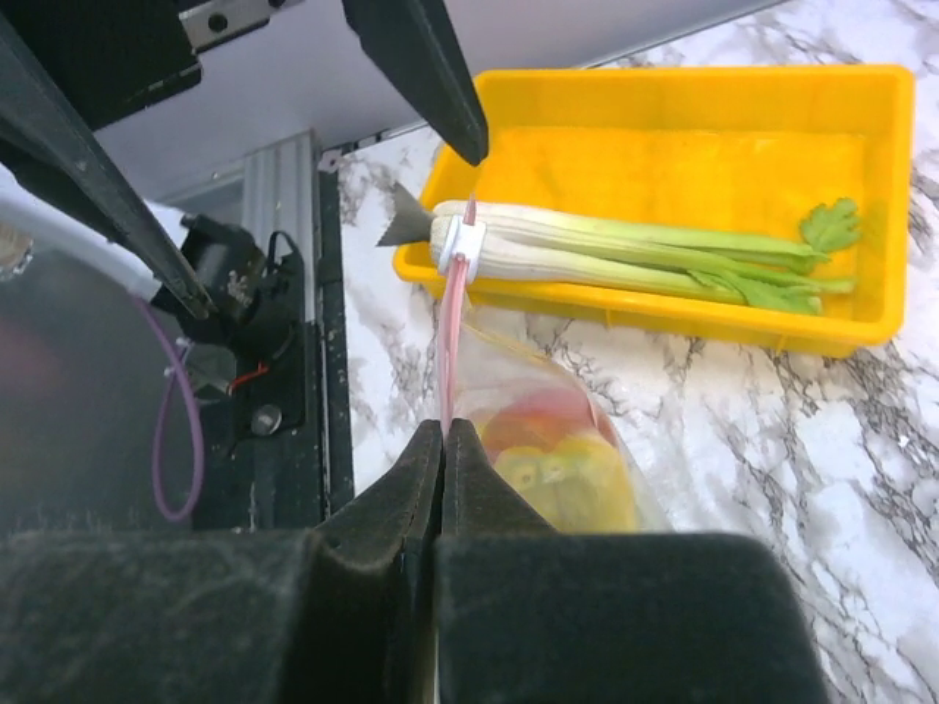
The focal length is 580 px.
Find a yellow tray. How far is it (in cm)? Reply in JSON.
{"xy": [735, 150], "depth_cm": 52.1}
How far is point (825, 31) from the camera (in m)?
0.559
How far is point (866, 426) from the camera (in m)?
0.393
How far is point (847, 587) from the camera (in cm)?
35.5
